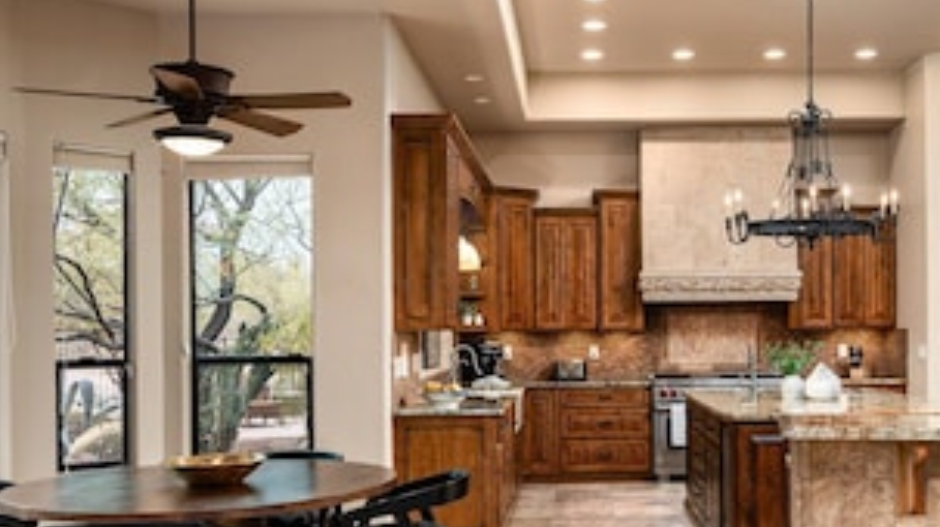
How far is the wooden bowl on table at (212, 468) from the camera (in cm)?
406.1
